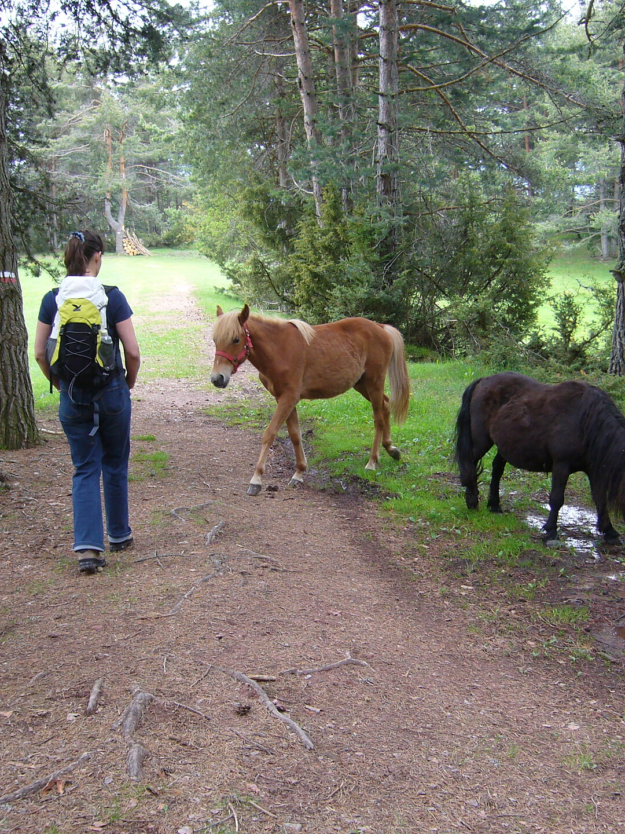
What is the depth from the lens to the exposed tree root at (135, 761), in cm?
350.9
